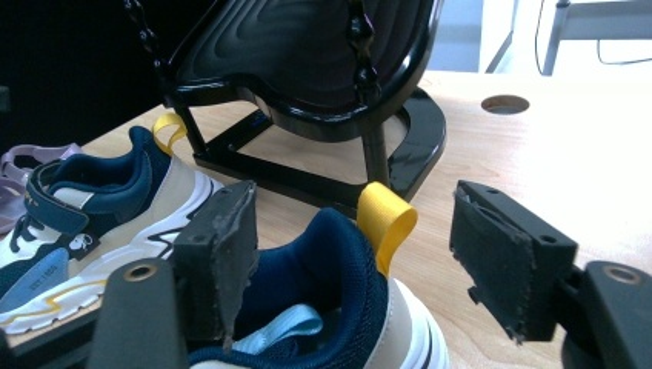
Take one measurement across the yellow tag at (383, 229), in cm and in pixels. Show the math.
Physical size ≈ 2.1 cm
Edge pixels: (356, 215), (403, 240)
Size in the image = sqrt((403 - 356)^2 + (240 - 215)^2) = 53 px
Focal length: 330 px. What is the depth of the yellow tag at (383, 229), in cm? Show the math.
Distance from the camera = focal length * physical size / size in the image = 330 * 2.1 / 53 = 13.1 cm
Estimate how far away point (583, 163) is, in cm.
28.2
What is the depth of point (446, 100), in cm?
41.4
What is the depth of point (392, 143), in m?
0.365
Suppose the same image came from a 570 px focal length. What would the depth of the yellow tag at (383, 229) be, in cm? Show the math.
Distance from the camera = focal length * physical size / size in the image = 570 * 2.1 / 53 = 22.6 cm
